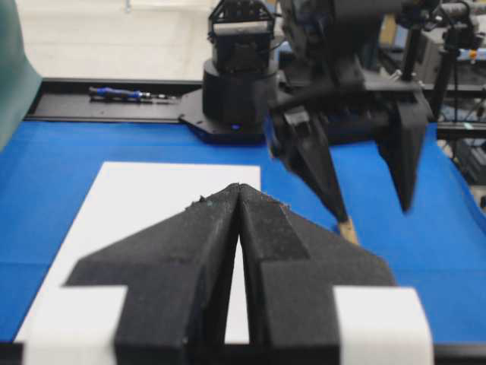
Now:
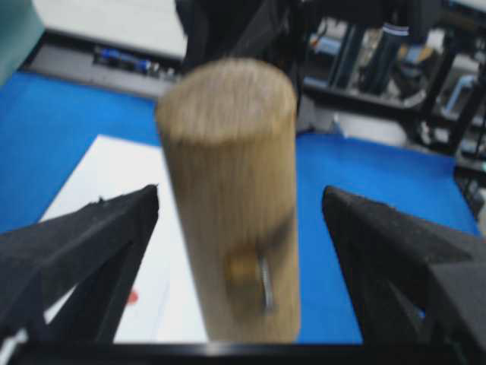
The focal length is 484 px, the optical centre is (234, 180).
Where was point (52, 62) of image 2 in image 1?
[52, 108]
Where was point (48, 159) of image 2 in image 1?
[62, 190]
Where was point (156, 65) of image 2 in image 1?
[147, 92]
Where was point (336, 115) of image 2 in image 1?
hidden
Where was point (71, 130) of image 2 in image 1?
[78, 162]
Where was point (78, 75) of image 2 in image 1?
[78, 115]
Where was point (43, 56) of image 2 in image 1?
[44, 104]
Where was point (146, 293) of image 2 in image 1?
hidden
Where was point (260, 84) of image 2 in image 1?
moved
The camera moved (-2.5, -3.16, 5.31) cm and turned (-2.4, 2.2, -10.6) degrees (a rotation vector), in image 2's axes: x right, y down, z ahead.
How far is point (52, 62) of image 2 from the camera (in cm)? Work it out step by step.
Match in image 1: (52, 108)
Lens distortion: small
Without the rotation = (52, 108) rotated by (2.4, -2.2, 10.6) degrees = (48, 51)
Shift in y = 51 - 62 = -11 px
Pixels from centre = 51 - 180 = -129 px
Depth = (focal length * move down - pixels from centre * move ahead) / shift = (484 * (-3.16) - (-129) * 5.31) / (-11) = (-1529.44 - (-684.99)) / (-11) = -844.45 / (-11) = 76.8 cm
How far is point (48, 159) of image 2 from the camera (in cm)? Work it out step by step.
Match in image 1: (62, 190)
Lens distortion: small
Without the rotation = (62, 190) rotated by (2.4, -2.2, 10.6) degrees = (44, 136)
Shift in y = 136 - 159 = -23 px
Pixels from centre = 136 - 180 = -44 px
Depth = (focal length * move down - pixels from centre * move ahead) / shift = (484 * (-3.16) - (-44) * 5.31) / (-23) = (-1529.44 - (-233.64)) / (-23) = -1295.8 / (-23) = 56.3 cm
